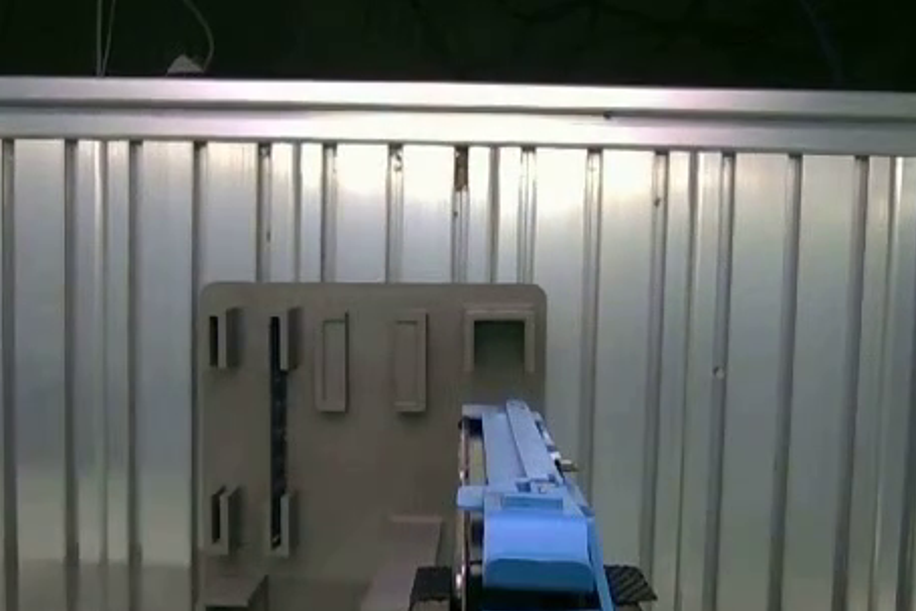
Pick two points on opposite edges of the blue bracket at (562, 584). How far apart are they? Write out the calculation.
Physical size ≈ 2.0 cm
Opposite edges: (486, 590), (606, 581)
Size in the image = √((606 - 486)² + (590 - 581)²) = 120 px
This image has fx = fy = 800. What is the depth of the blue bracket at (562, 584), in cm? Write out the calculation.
Depth = focal length × physical size / size in the image = 800 × 2.0 / 120 = 13.3 cm
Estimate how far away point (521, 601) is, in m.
0.13
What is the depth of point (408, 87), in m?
0.48
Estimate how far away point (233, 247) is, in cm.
48.6
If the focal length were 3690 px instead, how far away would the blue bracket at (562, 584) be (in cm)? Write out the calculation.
Depth = focal length × physical size / size in the image = 3690 × 2.0 / 120 = 61.5 cm
